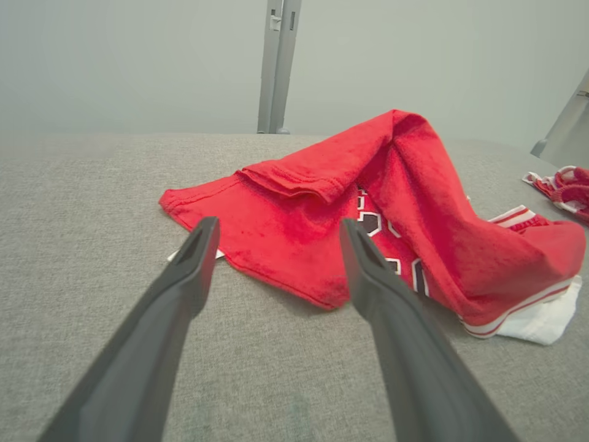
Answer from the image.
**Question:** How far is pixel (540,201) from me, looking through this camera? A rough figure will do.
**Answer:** About 39 cm.

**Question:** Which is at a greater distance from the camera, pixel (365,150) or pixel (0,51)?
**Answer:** Pixel (0,51).

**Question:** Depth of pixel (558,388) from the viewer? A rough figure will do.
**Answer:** About 20 cm.

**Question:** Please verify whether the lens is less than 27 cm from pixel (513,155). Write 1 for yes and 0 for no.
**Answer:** 0

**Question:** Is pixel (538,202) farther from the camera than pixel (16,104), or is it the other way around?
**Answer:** Pixel (16,104).

